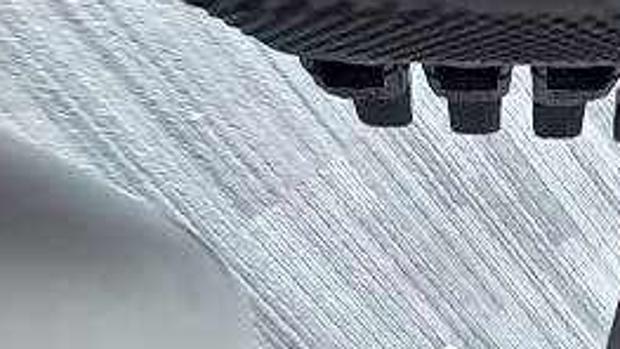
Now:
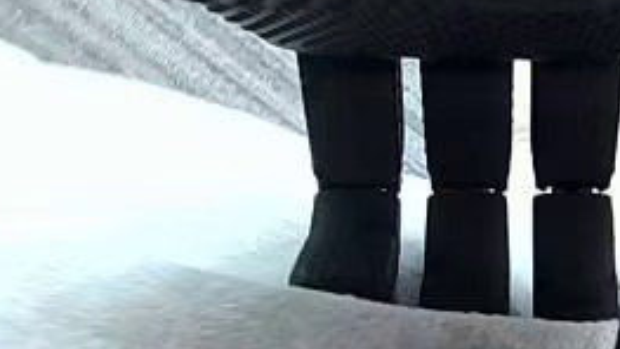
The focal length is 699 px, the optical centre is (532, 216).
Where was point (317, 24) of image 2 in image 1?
on the gripper
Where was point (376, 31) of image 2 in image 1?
on the gripper
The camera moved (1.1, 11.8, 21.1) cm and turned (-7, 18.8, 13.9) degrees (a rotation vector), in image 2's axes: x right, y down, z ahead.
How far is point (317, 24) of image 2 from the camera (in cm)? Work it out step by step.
Same point in image 1: it moves with the camera, so can't triangulate
Depth by eye ≈ 7.5 cm
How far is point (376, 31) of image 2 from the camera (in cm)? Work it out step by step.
Same point in image 1: it moves with the camera, so can't triangulate
Depth by eye ≈ 7.7 cm
